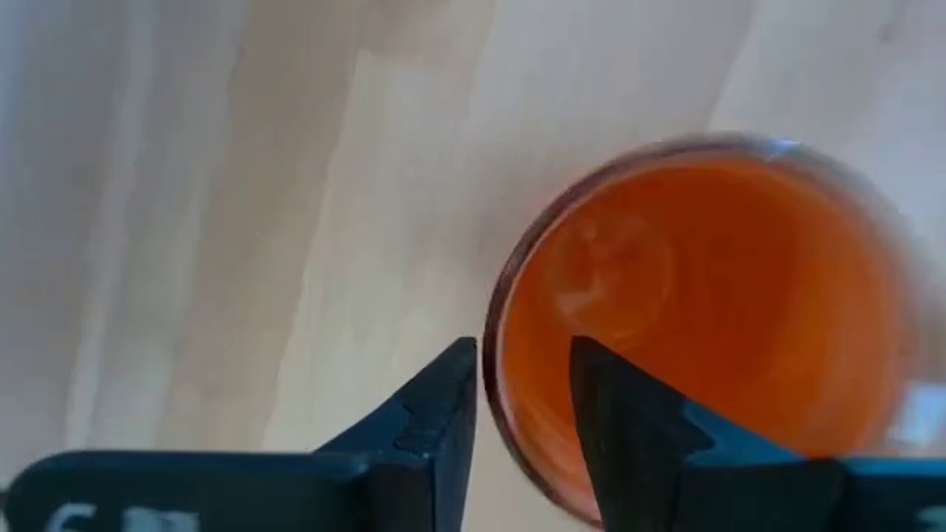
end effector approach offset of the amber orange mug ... 7.9 cm.
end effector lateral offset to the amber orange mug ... 4.8 cm right.
